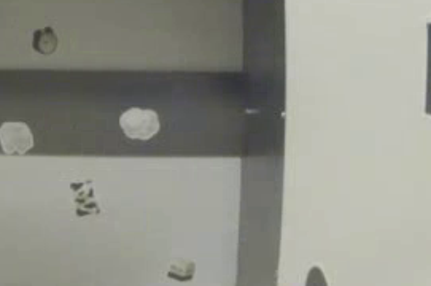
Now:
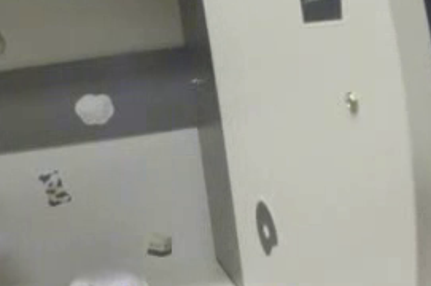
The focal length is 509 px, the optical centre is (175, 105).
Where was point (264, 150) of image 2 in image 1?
[334, 219]
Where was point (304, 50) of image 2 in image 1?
[421, 142]
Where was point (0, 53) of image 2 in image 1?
[51, 51]
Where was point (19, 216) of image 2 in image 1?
[43, 222]
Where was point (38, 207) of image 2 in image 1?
[65, 215]
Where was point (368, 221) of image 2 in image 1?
out of view
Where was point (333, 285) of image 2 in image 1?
out of view
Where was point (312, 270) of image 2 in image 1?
out of view
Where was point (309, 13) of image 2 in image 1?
out of view
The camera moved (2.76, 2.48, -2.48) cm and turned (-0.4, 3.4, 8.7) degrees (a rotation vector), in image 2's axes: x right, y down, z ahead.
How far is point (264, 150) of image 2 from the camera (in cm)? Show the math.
In image 1: (334, 219)
Lens distortion: too large to triangulate
Estimated depth ≈ 29.9 cm
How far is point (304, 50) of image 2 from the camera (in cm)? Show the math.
In image 1: (421, 142)
Lens distortion: too large to triangulate
Estimated depth ≈ 21.8 cm
